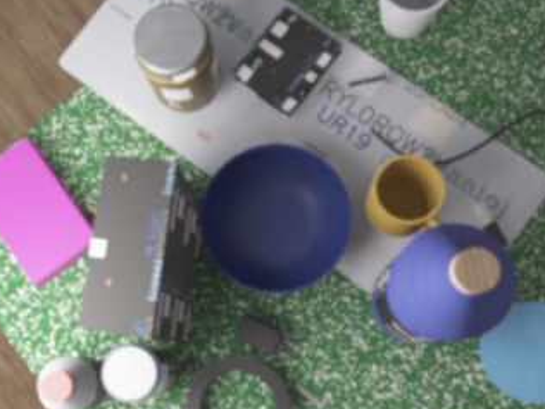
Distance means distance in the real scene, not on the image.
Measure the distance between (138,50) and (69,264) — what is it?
9.75 inches

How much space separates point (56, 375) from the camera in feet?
2.50

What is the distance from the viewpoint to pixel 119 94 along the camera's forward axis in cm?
93.3

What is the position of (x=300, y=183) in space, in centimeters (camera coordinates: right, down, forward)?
(2.9, -2.2, 89.7)

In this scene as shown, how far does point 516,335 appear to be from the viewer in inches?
34.35

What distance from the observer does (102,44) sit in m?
0.94

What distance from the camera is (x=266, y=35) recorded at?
2.983ft

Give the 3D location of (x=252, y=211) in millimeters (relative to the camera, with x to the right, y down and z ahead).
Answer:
(-21, 7, 901)

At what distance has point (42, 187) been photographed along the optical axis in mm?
887

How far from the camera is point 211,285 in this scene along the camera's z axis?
895 mm

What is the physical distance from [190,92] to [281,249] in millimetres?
189

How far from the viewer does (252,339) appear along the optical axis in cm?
85.6
